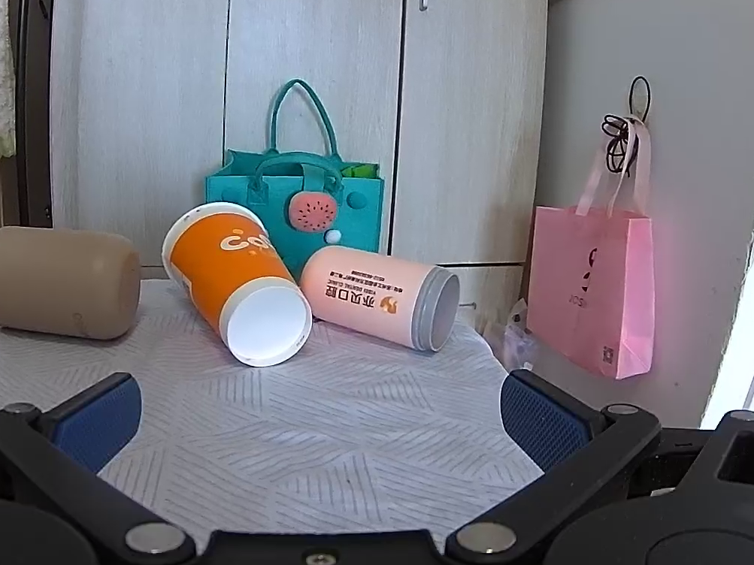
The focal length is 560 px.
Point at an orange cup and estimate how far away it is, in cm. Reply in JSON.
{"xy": [218, 250], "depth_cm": 39.4}
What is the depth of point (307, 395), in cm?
33.1
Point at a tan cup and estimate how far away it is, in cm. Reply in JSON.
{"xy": [46, 281], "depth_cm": 34.7}
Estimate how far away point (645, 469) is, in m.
0.075
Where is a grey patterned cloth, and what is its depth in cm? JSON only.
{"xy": [364, 433], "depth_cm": 29.6}
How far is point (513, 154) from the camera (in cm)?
119.6
